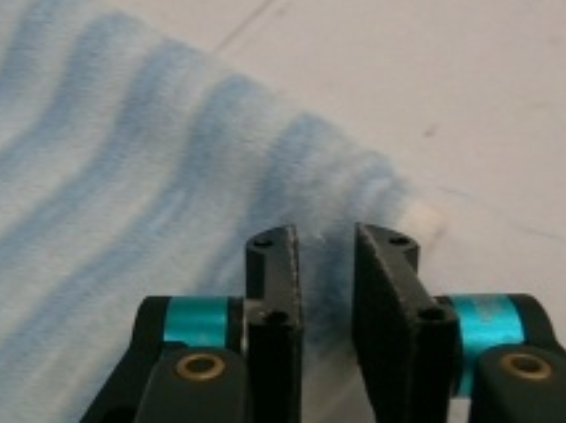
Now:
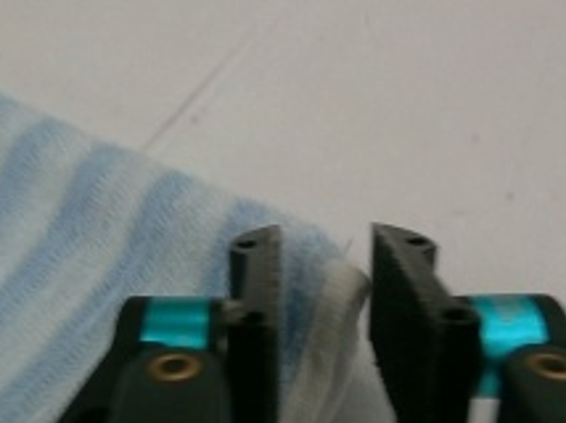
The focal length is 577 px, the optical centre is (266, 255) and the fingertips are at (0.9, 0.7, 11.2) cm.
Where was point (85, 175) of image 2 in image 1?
[154, 66]
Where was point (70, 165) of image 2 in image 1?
[139, 54]
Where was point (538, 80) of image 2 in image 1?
out of view
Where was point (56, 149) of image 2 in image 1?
[128, 37]
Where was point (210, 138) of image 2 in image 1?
[292, 32]
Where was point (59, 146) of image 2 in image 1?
[131, 34]
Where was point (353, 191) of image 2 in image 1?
[424, 100]
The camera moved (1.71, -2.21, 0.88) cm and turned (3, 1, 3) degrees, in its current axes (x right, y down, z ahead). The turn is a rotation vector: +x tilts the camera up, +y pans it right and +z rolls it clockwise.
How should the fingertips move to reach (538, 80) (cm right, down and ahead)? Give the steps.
Same point in image 1: out of view, so can't triangulate
Depth: about 15.3 cm
Right of the camera = (x - centre x) * depth / focal length = (538 - 266) * 15.3 / 577 = 7.2 cm
Down from the camera = (y - centre y) * depth / focal length = (80 - 255) * 15.3 / 577 = -4.6 cm
Offset = (right, down, depth) - fingertips = (7.2, -4.6, 15.3) - (0.9, 0.7, 11.2) = (6.3, -5.3, 4.1) cm
Between the fingers? no
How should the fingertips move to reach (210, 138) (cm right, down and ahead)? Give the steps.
Same point in image 1: (292, 32)
Lens distortion: small
Without the rotation = (292, 32) rotated by (-3, -1, -3) degrees = (271, 65)
Shift in y = 65 - 138 = -73 px
Pixels from centre = 65 - 255 = -190 px
Depth = (focal length * move down - pixels from centre * move ahead) / shift = (577 * (-2.21) - (-190) * 0.88) / (-73) = (-1275.17 - (-167.2)) / (-73) = -1107.97 / (-73) = 15.2 cm
Right of the camera = (x - centre x) * depth / focal length = (210 - 266) * 15.2 / 577 = -1.5 cm
Down from the camera = (y - centre y) * depth / focal length = (138 - 255) * 15.2 / 577 = -3.1 cm
Offset = (right, down, depth) - fingertips = (-1.5, -3.1, 15.2) - (0.9, 0.7, 11.2) = (-2.4, -3.8, 4.0) cm
Between the fingers? no
